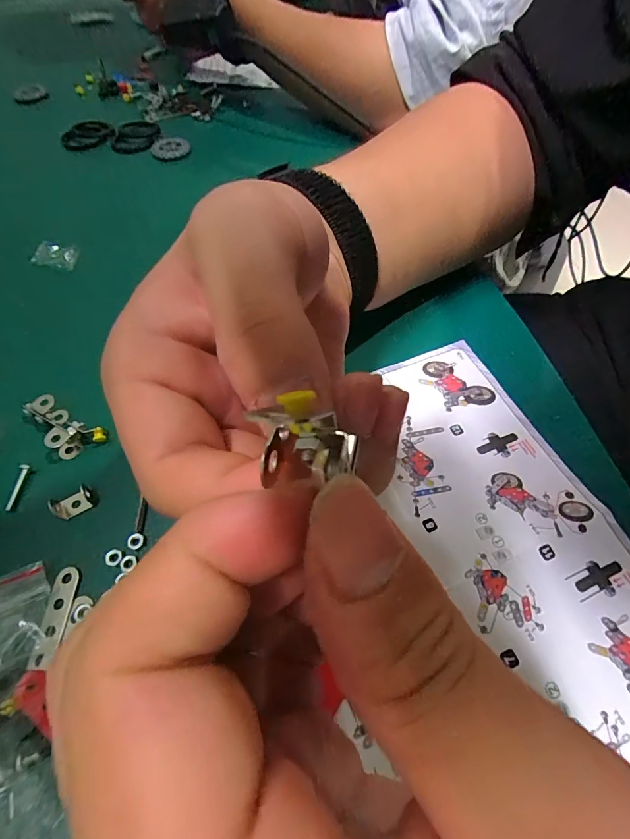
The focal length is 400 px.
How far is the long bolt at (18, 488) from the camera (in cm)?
19.1
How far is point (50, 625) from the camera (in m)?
0.16
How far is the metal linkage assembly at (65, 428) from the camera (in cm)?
20.2
